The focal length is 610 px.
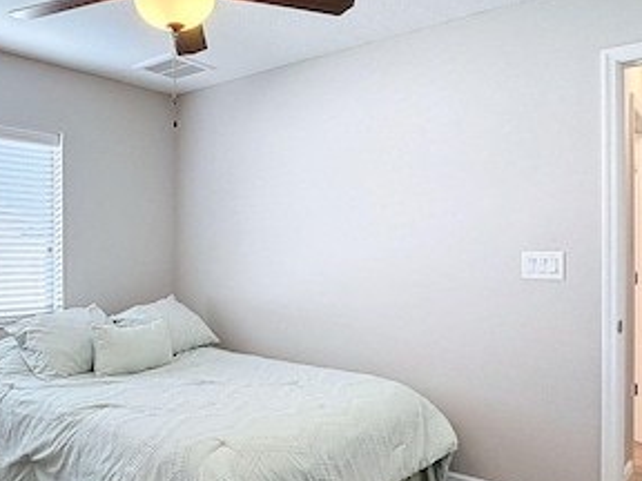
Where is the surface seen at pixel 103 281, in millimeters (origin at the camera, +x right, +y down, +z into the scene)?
(-1495, 284, 3979)

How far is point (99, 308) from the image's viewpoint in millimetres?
3850

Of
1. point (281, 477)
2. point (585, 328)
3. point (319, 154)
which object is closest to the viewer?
point (281, 477)

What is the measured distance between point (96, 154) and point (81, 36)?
36.8 inches

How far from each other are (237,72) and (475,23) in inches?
60.2

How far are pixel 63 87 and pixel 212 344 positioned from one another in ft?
6.40

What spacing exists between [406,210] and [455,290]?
0.50 meters

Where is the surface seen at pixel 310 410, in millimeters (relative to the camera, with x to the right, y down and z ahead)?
(-61, 718, 2580)

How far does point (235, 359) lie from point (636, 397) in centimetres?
263

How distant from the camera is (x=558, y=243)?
10.1 feet

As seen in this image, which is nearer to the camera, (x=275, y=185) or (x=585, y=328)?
(x=585, y=328)

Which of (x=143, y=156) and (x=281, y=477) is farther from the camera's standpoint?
(x=143, y=156)

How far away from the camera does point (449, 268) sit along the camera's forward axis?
3366mm

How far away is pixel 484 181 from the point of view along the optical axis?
328cm

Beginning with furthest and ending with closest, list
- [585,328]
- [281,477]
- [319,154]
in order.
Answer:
[319,154] → [585,328] → [281,477]

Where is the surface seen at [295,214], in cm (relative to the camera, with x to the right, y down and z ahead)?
(-19, -16, 392)

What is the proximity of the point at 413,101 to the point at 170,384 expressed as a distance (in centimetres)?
199

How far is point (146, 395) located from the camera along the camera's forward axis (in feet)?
8.91

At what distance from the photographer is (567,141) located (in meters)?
3.08

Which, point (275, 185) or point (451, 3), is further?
point (275, 185)

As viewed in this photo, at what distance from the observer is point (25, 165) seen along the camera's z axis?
11.7 ft

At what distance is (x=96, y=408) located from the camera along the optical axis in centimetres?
246

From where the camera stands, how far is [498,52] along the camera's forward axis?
3.26 m
